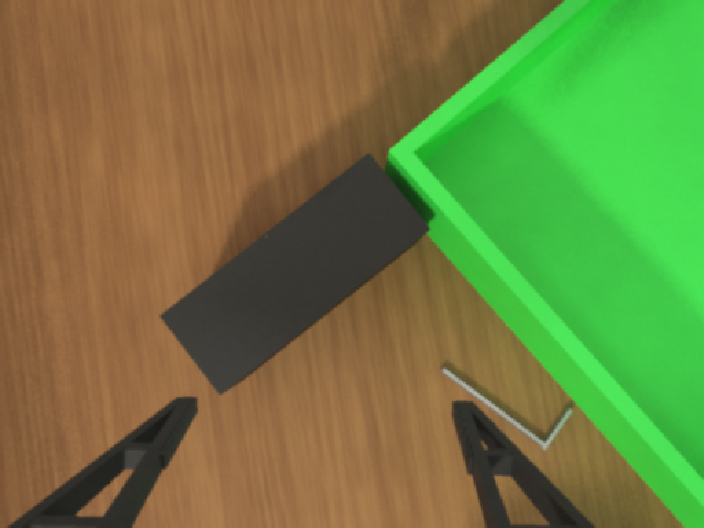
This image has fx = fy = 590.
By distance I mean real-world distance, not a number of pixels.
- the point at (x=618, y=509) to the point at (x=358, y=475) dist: 10.9 cm.
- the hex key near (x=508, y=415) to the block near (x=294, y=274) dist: 11.0 cm.
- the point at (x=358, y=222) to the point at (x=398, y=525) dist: 13.0 cm.
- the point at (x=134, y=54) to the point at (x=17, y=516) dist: 20.3 cm.
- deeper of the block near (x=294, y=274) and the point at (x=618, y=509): The point at (x=618, y=509).
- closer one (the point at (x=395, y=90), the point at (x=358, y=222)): The point at (x=358, y=222).
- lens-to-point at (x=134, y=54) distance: 25.8 cm.
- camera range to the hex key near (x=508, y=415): 24.3 cm.
